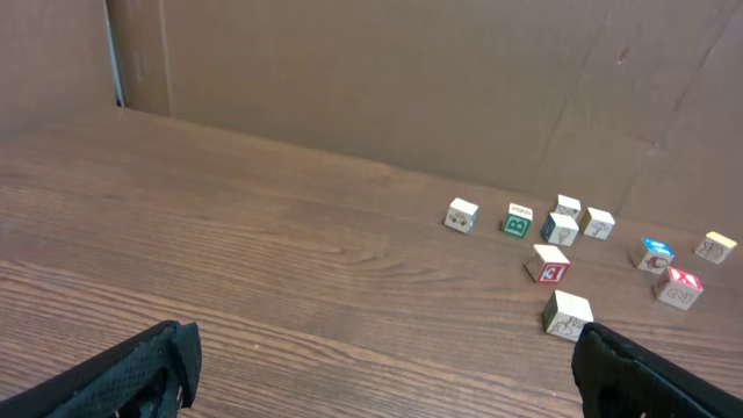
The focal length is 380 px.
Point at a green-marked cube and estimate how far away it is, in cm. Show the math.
Location: (517, 224)
Edges: (513, 235), (522, 206)
Span in the image = √((522 - 513)² + (235 - 206)²) = 30 px
Real span ≈ 3.9 cm
Distance = focal length · real span / span in the image = 380 · 3.9 / 30 = 49.4 cm
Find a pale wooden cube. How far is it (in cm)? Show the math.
Location: (569, 315)
Edges: (561, 337), (574, 296)
Span in the image = √((574 - 561)² + (337 - 296)²) = 43 px
Real span ≈ 3.9 cm
Distance = focal length · real span / span in the image = 380 · 3.9 / 43 = 34.5 cm
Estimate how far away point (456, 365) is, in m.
0.30
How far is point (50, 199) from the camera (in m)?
0.40
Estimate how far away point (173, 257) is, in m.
0.35
